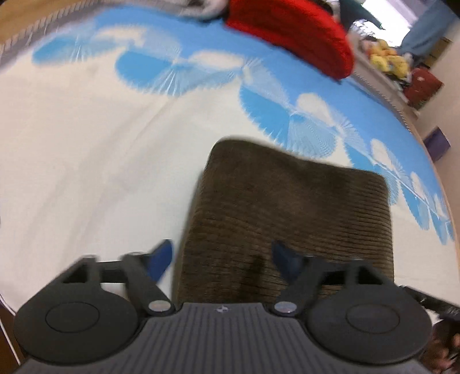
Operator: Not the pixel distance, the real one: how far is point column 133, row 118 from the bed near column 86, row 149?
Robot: 8.6 cm
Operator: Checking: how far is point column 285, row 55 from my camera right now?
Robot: Approximately 64.9 cm.
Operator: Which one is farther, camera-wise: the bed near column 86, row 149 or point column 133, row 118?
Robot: Farther: point column 133, row 118
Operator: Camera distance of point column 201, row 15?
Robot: It's about 57.1 cm away.
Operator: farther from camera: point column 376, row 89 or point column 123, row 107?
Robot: Point column 376, row 89 is further away.
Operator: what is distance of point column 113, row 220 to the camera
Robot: Point column 113, row 220 sits about 21.0 cm away.
